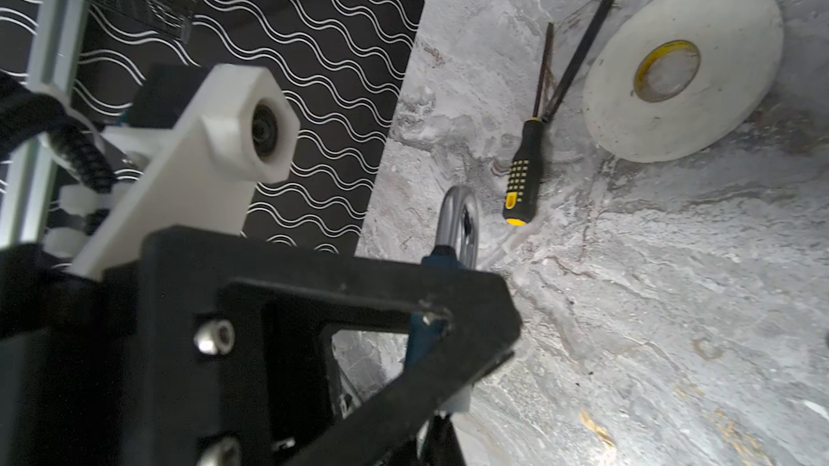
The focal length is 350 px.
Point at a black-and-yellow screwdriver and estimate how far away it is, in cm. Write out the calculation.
Pixel: (526, 167)
Edges: (517, 225), (548, 24)
Size in the image = sqrt((548 - 517)^2 + (225 - 24)^2) = 203 px
Actual size ≈ 19.4 cm
Depth = focal length * actual size / size in the image = 350 * 19.4 / 203 = 33.4 cm
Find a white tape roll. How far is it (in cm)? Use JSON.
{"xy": [712, 29], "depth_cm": 23.3}
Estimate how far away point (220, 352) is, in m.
0.071
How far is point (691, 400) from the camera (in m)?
0.216
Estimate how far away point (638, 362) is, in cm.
24.1
